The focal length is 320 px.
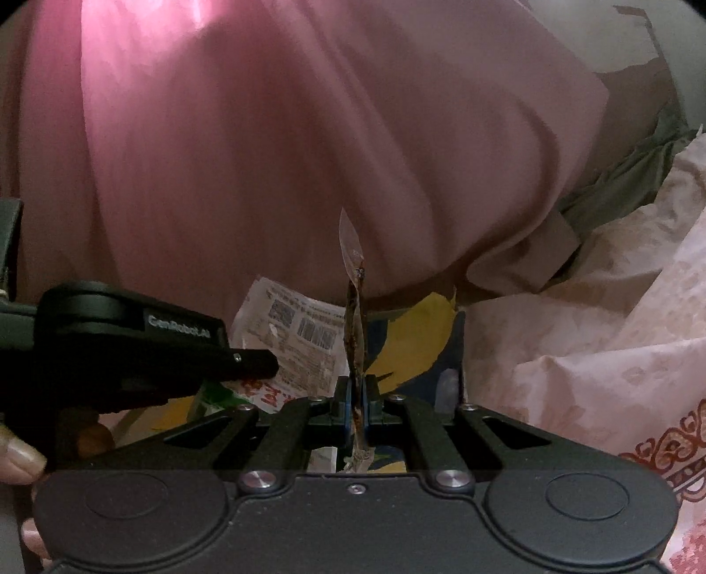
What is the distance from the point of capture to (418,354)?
32.1 cm

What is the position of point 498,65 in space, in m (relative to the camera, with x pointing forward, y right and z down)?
(0.260, 0.152, -0.258)

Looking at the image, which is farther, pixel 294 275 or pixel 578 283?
pixel 294 275

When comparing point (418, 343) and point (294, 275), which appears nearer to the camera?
point (418, 343)

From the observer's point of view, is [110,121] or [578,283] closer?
[578,283]

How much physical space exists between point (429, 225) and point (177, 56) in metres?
0.554

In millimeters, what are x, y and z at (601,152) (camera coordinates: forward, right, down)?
(368, 380, -239)

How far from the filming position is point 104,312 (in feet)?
0.300

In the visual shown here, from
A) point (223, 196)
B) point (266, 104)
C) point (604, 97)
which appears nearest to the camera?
point (604, 97)

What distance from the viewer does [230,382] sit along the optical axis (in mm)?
175

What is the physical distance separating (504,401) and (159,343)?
0.192 meters

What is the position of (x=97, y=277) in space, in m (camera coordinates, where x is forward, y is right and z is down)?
(0.639, -0.650, -0.071)

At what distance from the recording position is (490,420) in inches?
3.37

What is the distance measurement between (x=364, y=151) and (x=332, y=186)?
0.230 ft

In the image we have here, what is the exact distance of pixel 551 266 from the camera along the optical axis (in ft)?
1.143

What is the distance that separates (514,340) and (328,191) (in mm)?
281

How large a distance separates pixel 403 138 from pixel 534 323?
0.782ft

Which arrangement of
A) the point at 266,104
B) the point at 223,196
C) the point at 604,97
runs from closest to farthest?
the point at 604,97
the point at 266,104
the point at 223,196

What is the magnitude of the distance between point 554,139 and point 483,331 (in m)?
0.219

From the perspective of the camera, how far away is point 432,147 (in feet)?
1.066

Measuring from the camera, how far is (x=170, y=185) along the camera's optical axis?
1.641 ft

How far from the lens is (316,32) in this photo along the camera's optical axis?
0.286m

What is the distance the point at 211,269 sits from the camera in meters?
0.571
